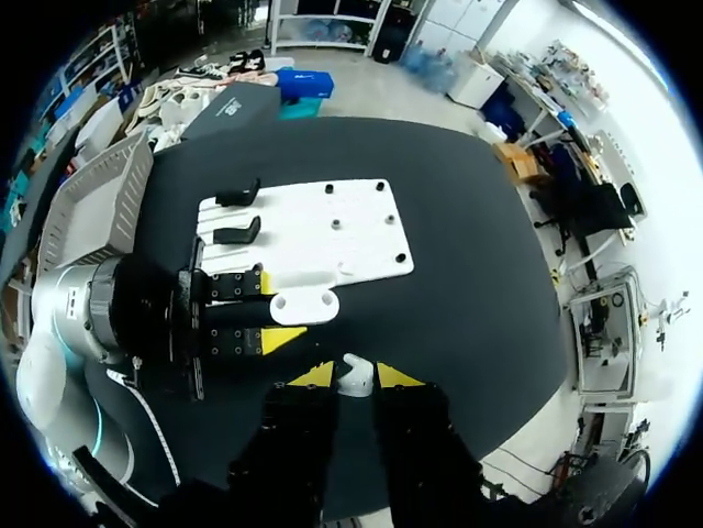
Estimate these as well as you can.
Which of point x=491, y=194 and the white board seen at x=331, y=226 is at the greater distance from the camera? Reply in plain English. Point x=491, y=194 lies farther out.
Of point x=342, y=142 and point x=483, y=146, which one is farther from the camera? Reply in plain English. Farther: point x=483, y=146
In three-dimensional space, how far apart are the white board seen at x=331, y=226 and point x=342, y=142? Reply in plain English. About 0.186 m, straight-line.
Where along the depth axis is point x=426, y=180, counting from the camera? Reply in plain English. It's roughly 0.387 m from the lens.
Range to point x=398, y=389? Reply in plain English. Maybe 0.097 m.
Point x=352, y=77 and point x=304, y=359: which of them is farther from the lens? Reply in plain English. Farther: point x=352, y=77
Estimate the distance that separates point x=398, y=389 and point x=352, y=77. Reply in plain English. About 2.580 m, straight-line.
